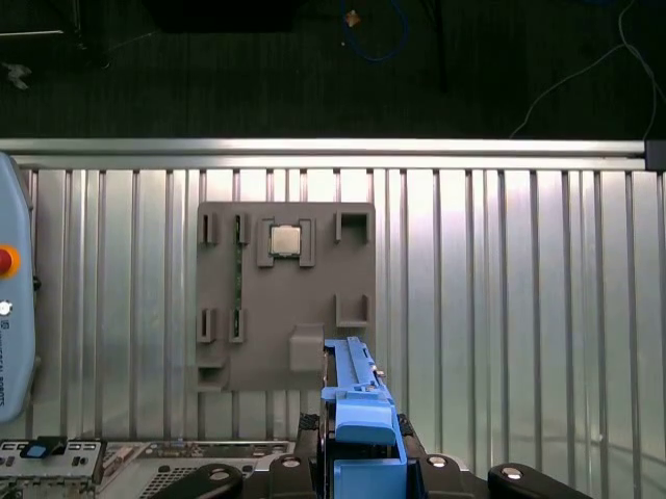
Q1. How far away from the viewer does the surface at 618,329 sit, in inches? Round it. Reply in plain English.
A1. It's roughly 19 inches from the lens.

Q2. How far apart are the surface at 175,28 and the surface at 82,57 in real space, point to point, in inches? Round it. Reply in plain English.
A2. Just about 12 inches.

Q3. Length of the straight line joining the surface at 454,287 and the surface at 20,430, in inches? Round it. Reply in plain English.
A3. Roughly 21 inches.

Q4. Range to the surface at 82,57, in inches? Round it. Reply in plain English.
A4. The surface at 82,57 sits about 51 inches away.

Q5. Distance of the surface at 175,28 from the lens, in inches? Round it. Reply in plain English.
A5. Looks like 51 inches.

Q6. Find the depth of the surface at 88,444. (Unit: inches) Round it. Reply in plain English.
A6. 14 inches, roughly.

Q7. does the surface at 454,287 exceed 46 inches in distance from the camera
Write 1 for yes and 0 for no.
A7. 0

Q8. i need the depth for the surface at 20,430
(Unit: inches) Round it. Reply in plain English.
A8. Its depth is about 18 inches.

